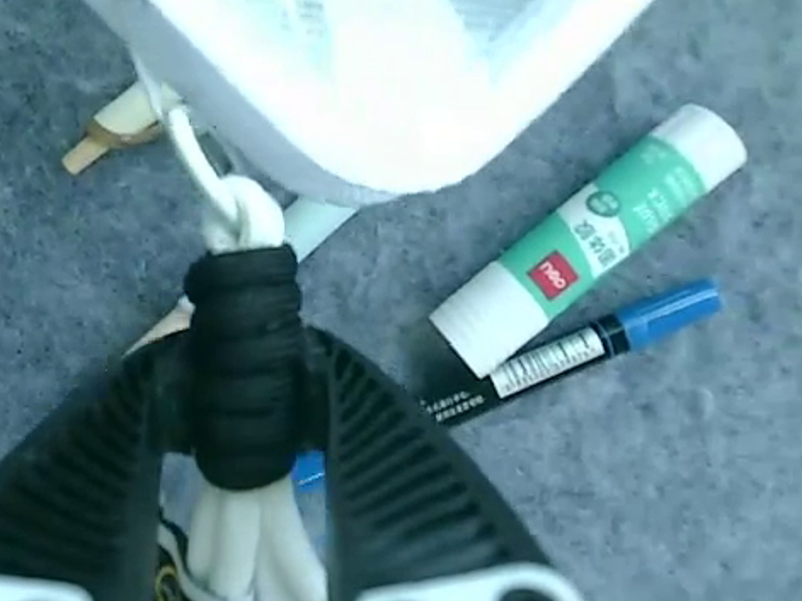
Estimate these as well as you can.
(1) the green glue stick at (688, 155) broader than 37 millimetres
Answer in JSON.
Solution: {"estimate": false}
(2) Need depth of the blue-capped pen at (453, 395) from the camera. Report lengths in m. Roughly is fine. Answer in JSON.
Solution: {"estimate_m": 0.19}
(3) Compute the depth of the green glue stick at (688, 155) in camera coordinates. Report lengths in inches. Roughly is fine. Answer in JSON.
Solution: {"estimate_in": 7}
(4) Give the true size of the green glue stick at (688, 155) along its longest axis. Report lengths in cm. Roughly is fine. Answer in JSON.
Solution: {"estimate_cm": 8}
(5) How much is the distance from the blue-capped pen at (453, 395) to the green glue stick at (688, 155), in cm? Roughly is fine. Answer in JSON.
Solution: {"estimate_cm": 8}
